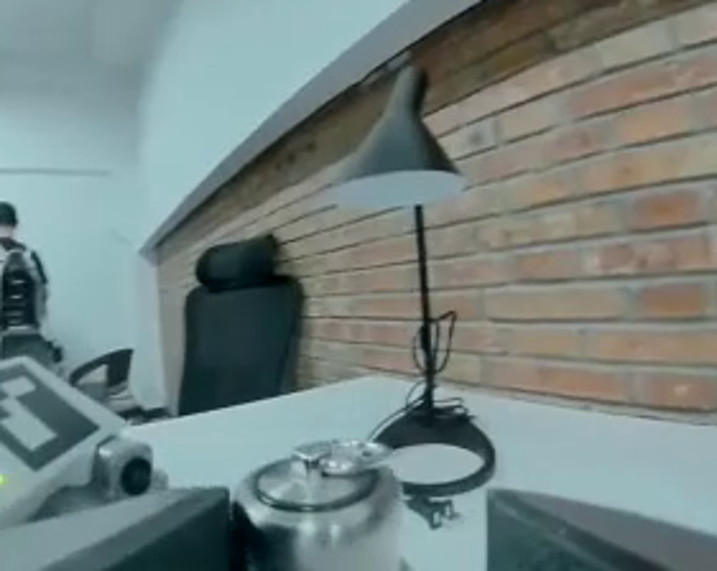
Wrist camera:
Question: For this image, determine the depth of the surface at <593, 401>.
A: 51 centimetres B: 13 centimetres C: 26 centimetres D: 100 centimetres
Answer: A

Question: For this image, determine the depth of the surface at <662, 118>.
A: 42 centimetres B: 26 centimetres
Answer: A

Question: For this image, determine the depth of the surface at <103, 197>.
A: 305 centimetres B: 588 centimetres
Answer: A

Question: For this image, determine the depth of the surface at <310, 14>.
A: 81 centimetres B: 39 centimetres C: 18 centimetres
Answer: A

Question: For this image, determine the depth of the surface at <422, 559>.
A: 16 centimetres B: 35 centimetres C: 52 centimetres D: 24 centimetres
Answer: D

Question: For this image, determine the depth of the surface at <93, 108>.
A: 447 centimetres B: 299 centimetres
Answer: B

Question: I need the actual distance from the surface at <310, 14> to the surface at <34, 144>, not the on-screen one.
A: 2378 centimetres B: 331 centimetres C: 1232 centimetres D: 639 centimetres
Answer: B

